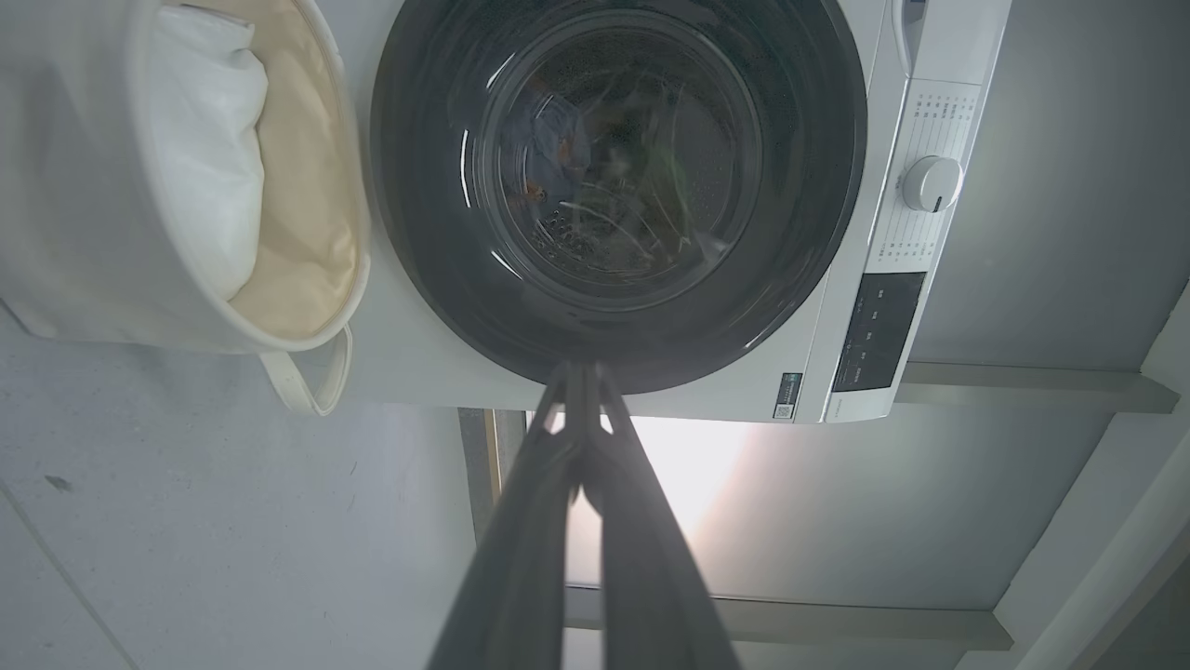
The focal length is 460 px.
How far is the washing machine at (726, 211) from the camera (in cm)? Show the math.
Physical size ≈ 60.4 cm
Endpoints: (374, 211), (953, 211)
Size in pixels = 953 − 374 = 579 px
Depth = focal length × physical size ÷ size in pixels = 460 × 60.4 ÷ 579 = 48.0 cm
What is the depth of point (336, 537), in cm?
83.7
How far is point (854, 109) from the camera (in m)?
0.398
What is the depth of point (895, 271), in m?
0.489
